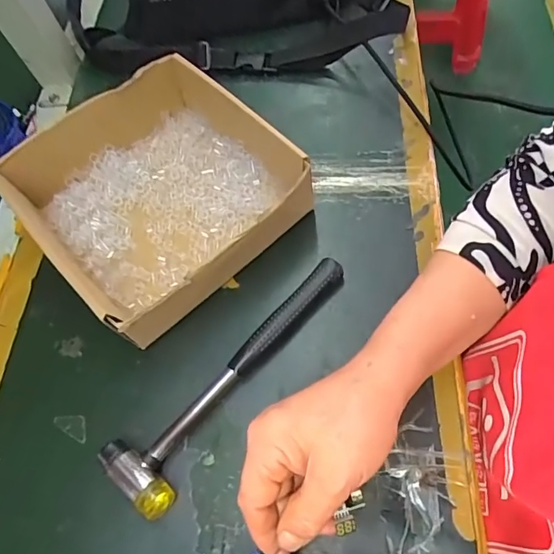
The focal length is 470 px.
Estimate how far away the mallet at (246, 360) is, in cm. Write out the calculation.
Edges: (108, 476), (343, 275)
Real span: about 24.4 cm
Span in pixels = sqrt((343 - 108)^2 + (476 - 275)^2) = 309 px
Distance from the camera = focal length * real span / span in pixels = 470 * 24.4 / 309 = 37.1 cm
